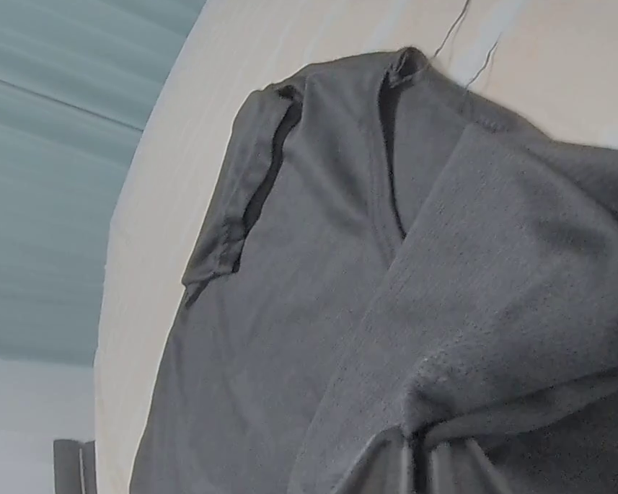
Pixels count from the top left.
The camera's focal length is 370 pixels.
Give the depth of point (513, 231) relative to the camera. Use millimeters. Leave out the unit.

91

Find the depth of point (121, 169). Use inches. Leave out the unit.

64.7

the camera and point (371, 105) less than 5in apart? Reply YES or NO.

NO.

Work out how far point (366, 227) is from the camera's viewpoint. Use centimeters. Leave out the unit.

15.6

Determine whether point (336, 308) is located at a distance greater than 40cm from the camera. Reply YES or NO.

NO.

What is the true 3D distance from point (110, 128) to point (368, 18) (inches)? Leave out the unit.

63.6

